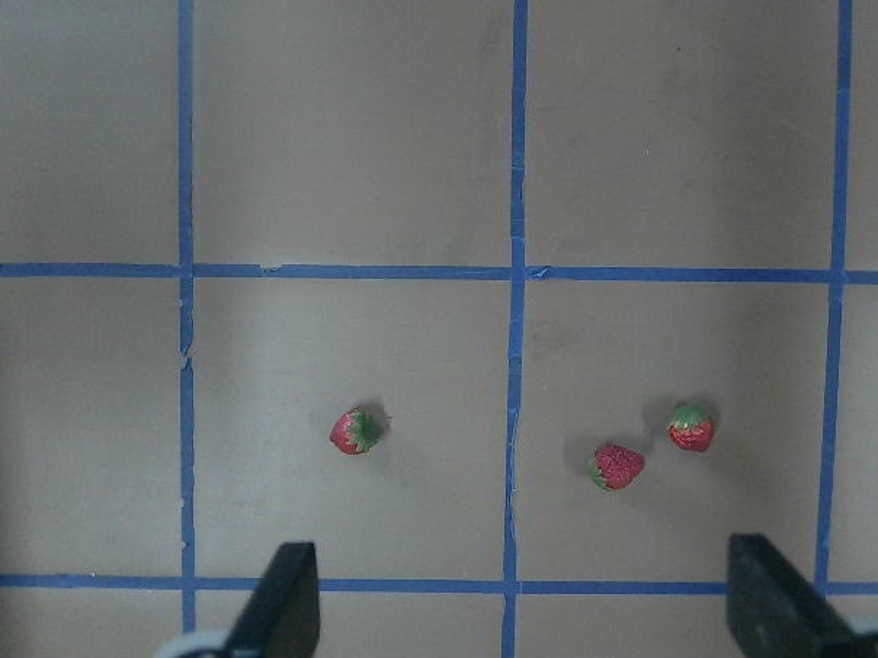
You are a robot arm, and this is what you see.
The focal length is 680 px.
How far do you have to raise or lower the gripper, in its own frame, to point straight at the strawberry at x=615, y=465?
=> 8.4 centimeters down
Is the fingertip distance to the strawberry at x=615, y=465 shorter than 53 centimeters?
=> yes
